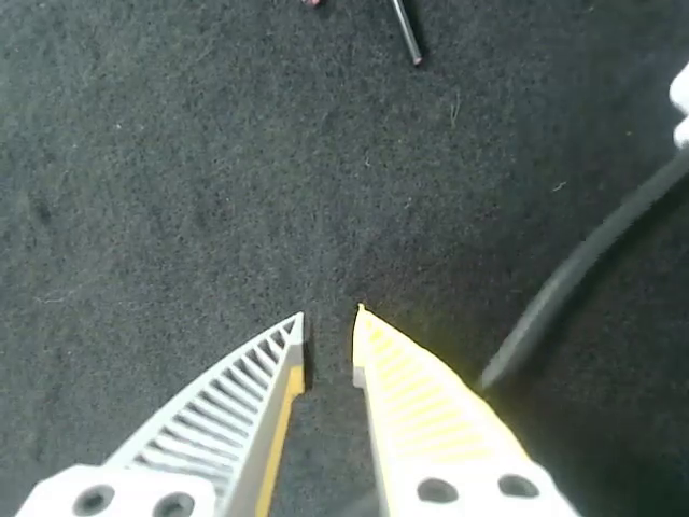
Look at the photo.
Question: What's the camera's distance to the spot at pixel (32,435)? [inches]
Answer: 6.7 inches

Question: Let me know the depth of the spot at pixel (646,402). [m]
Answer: 0.117 metres

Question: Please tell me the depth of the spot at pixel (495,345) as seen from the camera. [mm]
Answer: 128 millimetres

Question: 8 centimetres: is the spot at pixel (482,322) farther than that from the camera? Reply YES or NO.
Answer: YES

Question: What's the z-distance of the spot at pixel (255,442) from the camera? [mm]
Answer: 88 millimetres

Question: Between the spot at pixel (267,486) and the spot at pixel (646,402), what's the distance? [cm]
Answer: 9.1 centimetres

